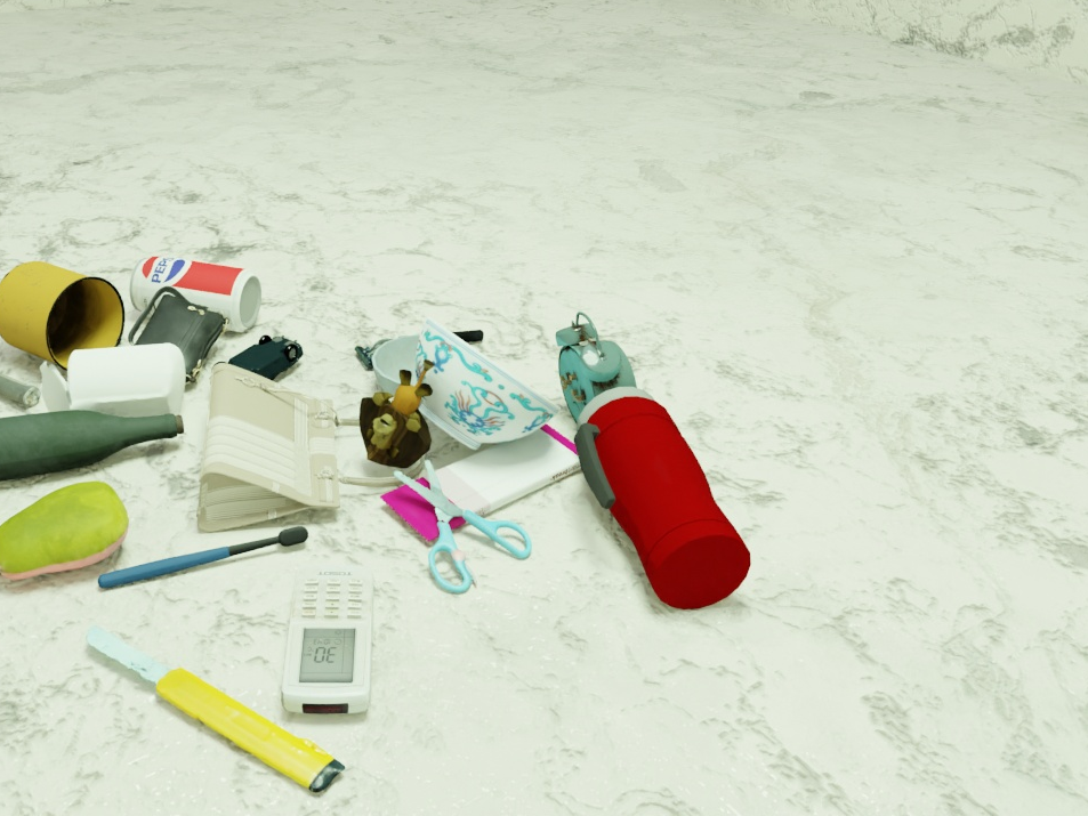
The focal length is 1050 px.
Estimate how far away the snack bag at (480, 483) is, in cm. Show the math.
Edge pixels: (400, 518), (573, 442)
Physical span across the line of sight ~ 16.7 cm
Apparent span = sqrt((573 - 400)**2 + (518 - 442)**2) = 189 px
Depth = focal length * physical span / apparent span = 1050 * 16.7 / 189 = 92.8 cm
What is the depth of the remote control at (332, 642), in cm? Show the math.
Edge pixels: (331, 570), (325, 714)
Physical span across the line of sight ~ 10.4 cm
Apparent span = sqrt((331 - 325)**2 + (714 - 570)**2) = 144 px
Depth = focal length * physical span / apparent span = 1050 * 10.4 / 144 = 75.8 cm
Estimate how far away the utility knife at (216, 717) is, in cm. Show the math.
Edge pixels: (87, 637), (334, 779)
Physical span across the line of sight ~ 19.2 cm
Apparent span = sqrt((334 - 87)**2 + (779 - 637)**2) = 285 px
Depth = focal length * physical span / apparent span = 1050 * 19.2 / 285 = 70.7 cm
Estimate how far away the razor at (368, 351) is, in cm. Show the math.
Edge pixels: (357, 359), (481, 330)
Physical span across the line of sight ~ 13.6 cm
Apparent span = sqrt((481 - 357)**2 + (359 - 330)**2) = 127 px
Depth = focal length * physical span / apparent span = 1050 * 13.6 / 127 = 112.4 cm
